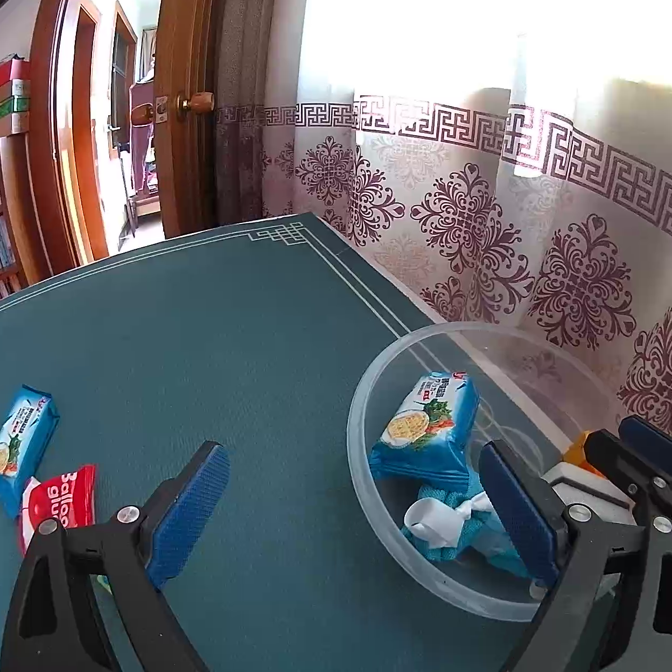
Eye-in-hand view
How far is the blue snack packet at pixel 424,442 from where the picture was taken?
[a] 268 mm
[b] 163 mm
b
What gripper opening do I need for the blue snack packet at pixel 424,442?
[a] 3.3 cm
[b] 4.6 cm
b
